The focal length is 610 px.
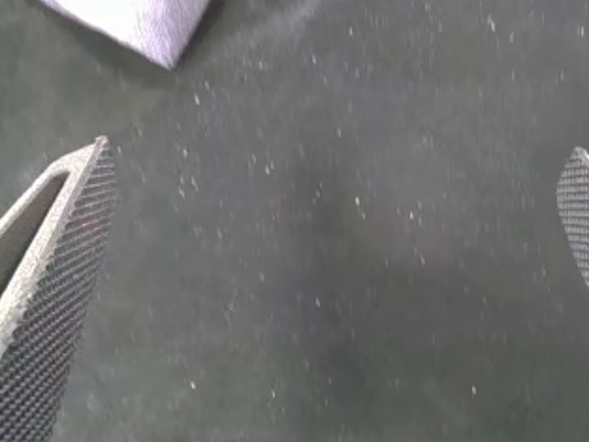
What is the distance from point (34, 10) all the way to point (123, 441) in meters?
0.165

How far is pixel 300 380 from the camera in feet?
0.629

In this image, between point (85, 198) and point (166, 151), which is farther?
point (166, 151)

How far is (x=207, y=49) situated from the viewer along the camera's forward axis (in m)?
0.229

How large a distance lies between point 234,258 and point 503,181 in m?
0.097

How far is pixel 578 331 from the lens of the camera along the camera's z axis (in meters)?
0.197

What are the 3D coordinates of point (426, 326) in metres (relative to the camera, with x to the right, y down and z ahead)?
(0.042, 0.034, 0.197)

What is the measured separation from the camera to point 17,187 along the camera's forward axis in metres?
0.212

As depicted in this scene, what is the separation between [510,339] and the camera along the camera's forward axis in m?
0.196

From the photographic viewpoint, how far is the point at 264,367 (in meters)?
0.193

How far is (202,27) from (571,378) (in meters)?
0.178

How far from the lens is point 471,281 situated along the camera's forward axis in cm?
20.2

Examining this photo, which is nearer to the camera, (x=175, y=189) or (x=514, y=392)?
(x=514, y=392)

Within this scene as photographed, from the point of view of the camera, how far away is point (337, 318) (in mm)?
198

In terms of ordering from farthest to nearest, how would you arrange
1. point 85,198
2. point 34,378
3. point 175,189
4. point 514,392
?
point 175,189, point 514,392, point 85,198, point 34,378

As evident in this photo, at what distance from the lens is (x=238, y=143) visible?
0.217 m

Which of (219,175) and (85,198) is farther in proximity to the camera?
(219,175)

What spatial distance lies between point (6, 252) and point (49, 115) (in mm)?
136

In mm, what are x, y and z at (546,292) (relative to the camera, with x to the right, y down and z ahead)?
(82, 23, 200)

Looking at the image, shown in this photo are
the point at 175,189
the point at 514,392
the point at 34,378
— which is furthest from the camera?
the point at 175,189

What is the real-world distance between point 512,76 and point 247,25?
0.335 feet

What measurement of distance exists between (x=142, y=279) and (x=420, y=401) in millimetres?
97

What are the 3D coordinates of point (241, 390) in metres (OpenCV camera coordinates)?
(-0.016, 0.052, 0.191)
